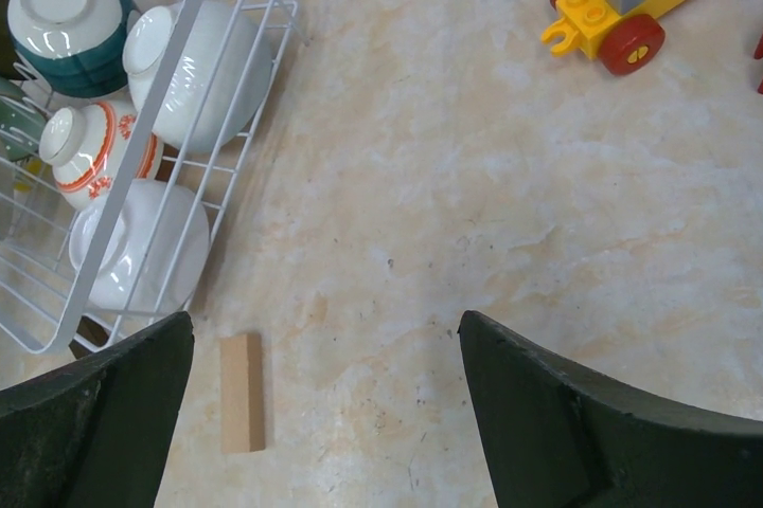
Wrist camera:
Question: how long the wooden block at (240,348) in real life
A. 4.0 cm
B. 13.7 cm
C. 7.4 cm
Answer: C

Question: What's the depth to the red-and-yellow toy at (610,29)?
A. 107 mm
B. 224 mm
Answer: B

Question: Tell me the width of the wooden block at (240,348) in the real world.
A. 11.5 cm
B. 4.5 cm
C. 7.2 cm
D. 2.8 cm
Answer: D

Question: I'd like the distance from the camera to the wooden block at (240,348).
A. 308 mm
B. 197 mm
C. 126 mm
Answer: A

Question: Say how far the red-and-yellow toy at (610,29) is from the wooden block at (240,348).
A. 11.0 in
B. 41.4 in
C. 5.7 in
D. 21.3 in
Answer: A

